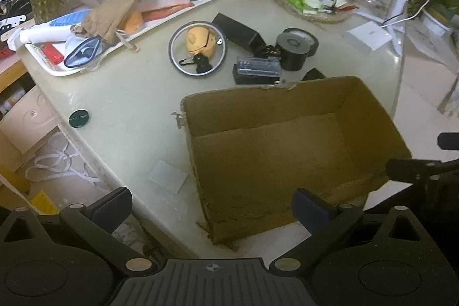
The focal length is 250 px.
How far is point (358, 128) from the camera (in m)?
0.30
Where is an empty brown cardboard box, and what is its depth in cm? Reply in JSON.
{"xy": [286, 150], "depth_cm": 30.2}
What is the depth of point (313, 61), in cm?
42.7
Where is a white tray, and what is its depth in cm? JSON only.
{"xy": [204, 0], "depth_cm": 50.0}
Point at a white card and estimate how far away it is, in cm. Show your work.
Position in the image: (168, 176)
Endpoints: (161, 186), (173, 166)
Size in the image = sqrt((173 - 161)^2 + (186 - 166)^2) = 23 px
Physical size ≈ 2.6 cm
Distance = focal length * physical size / size in the image = 250 * 2.6 / 23 = 28.3 cm
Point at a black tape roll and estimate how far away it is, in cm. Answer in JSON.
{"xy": [293, 49], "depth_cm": 37.5}
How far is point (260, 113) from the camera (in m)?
0.30
